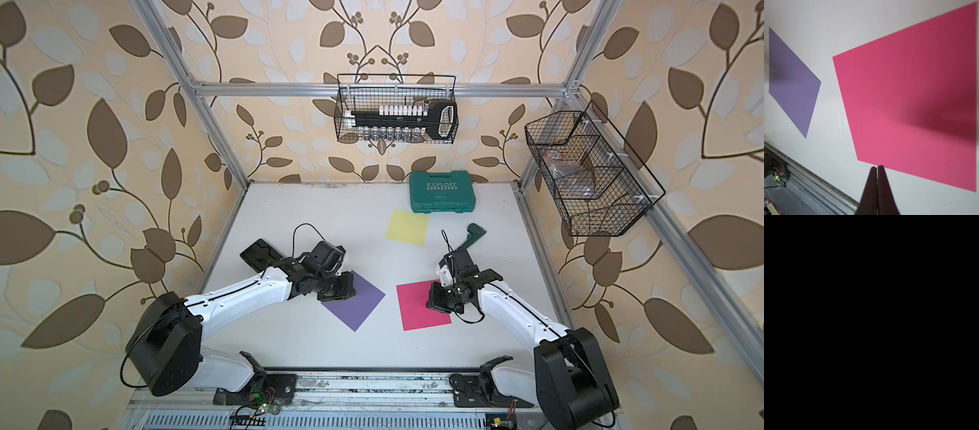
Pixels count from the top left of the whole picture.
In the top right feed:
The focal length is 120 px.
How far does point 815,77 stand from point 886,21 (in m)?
0.126

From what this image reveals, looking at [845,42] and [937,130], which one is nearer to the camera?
[937,130]

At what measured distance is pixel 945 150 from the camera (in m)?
0.114

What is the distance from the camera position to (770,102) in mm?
310

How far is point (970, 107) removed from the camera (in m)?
0.094

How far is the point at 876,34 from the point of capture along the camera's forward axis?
11.6 cm

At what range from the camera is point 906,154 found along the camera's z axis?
0.139 m

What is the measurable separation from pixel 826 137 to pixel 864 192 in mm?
163

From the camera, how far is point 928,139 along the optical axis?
12.0 cm

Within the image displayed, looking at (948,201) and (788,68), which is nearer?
(948,201)

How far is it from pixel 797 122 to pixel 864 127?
0.176 meters

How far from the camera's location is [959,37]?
85 mm

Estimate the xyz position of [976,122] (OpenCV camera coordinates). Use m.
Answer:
(0.086, 0.011, 0.094)

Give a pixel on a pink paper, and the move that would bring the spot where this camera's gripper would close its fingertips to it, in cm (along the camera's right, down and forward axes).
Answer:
(915, 104), offset (3.9, -5.2, 2.0)

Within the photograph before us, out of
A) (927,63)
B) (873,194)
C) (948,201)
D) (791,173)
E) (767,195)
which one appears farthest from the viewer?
(767,195)

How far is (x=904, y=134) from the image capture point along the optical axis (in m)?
0.133

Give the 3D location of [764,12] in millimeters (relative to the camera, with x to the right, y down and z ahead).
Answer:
(-178, -147, 205)

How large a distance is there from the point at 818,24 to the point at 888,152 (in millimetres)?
172
